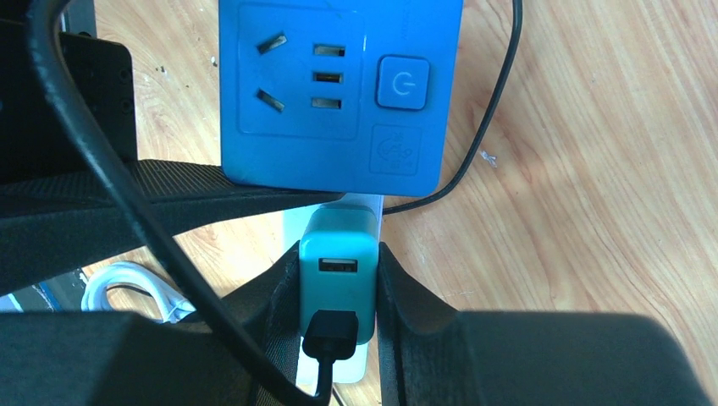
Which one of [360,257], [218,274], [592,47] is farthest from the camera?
[218,274]

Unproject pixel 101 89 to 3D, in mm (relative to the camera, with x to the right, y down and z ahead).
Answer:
(-81, -36, 115)

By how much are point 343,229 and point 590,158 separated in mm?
125

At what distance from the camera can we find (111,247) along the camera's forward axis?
84 millimetres

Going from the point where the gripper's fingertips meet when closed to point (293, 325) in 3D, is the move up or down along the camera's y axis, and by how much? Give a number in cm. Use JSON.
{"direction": "down", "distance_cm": 1.8}

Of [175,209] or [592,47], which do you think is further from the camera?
[592,47]

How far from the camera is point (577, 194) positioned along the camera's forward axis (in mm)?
172

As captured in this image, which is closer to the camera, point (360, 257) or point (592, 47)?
point (360, 257)

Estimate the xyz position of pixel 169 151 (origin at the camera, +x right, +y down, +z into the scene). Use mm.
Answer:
(-130, -34, 253)

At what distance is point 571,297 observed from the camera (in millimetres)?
186

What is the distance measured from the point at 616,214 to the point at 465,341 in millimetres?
175

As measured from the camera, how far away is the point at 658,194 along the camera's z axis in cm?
16.1

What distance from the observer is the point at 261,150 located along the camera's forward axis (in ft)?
0.32

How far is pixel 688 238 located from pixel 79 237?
22.5cm

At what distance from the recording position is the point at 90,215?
0.261 ft

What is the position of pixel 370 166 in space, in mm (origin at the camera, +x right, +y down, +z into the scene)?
(4, -9, 97)

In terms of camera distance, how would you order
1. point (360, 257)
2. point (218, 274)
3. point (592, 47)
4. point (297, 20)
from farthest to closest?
point (218, 274), point (592, 47), point (360, 257), point (297, 20)

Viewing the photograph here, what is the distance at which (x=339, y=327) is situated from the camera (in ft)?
0.37

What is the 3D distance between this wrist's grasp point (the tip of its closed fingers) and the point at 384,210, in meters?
0.06

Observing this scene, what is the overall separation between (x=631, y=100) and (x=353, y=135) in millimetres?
136

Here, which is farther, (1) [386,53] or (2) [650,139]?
(2) [650,139]

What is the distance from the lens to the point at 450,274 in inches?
8.10

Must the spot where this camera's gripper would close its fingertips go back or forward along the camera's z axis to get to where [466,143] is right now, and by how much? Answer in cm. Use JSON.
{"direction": "forward", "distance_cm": 3.4}

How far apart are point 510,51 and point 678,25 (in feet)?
0.20

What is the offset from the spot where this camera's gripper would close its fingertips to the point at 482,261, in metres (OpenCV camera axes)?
(0.074, 0.014, 0.048)

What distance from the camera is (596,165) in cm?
16.6

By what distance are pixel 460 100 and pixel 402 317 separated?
13.5 centimetres
